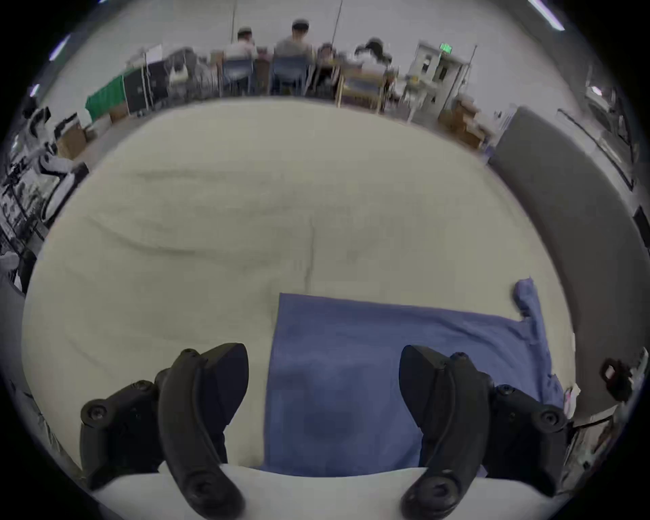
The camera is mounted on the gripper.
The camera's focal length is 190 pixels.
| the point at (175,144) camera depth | 37.0 cm |
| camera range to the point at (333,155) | 39.7 cm |
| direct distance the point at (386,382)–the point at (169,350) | 23.7 cm |
